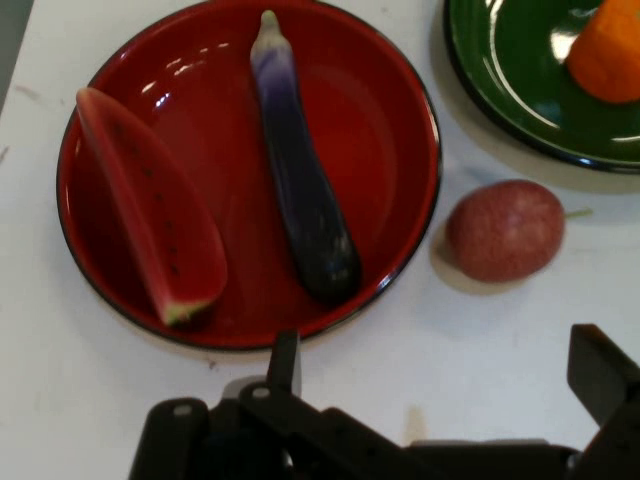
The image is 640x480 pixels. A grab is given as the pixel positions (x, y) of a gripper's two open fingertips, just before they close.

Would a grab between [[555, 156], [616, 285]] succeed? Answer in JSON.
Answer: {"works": false, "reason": "misses"}

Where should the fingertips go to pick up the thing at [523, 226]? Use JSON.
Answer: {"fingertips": [[438, 202], [566, 273]]}

